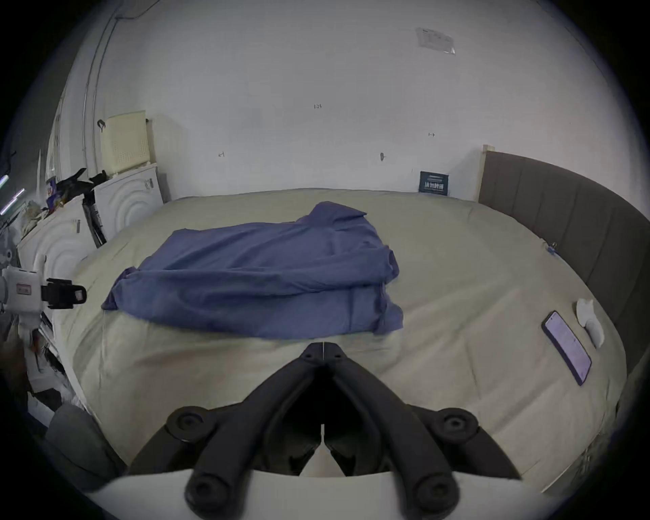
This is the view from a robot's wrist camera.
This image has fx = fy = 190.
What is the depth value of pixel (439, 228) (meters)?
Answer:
Roughly 0.491 meters.
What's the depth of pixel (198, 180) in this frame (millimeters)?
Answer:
Roughly 1108 millimeters.
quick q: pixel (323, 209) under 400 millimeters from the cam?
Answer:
Nope.
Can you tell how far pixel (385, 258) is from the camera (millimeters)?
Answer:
Roughly 295 millimeters.
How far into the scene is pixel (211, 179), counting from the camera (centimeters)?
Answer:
Roughly 109.4 centimeters.
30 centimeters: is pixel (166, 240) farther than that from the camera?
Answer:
Yep.
